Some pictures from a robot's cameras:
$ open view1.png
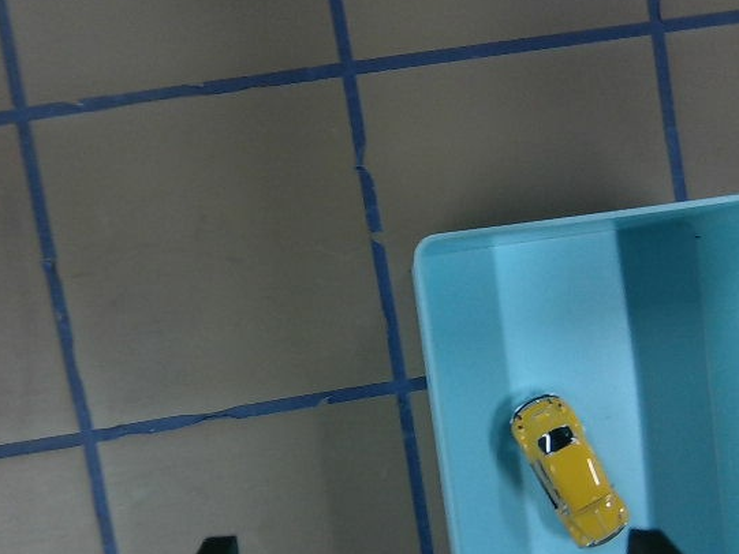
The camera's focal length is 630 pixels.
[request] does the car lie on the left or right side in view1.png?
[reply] right
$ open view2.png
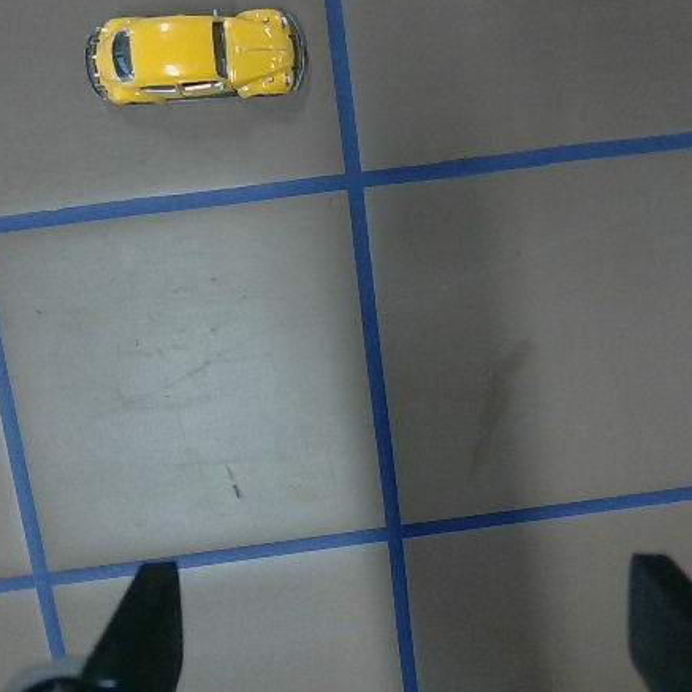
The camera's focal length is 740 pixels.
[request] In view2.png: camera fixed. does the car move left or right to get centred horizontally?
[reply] right
